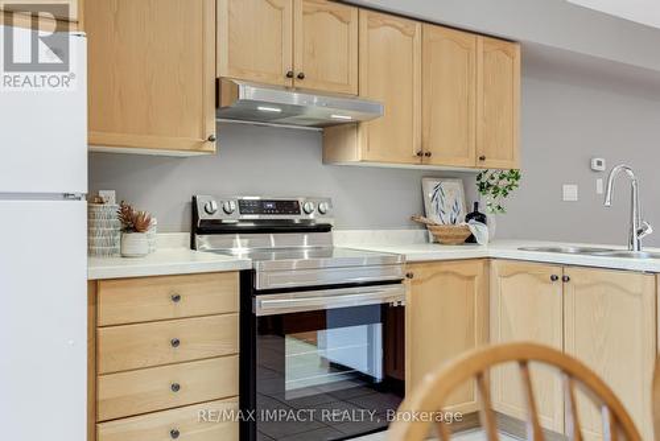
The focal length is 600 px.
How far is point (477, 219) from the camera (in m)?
3.38
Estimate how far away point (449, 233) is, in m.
3.21
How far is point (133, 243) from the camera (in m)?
2.34
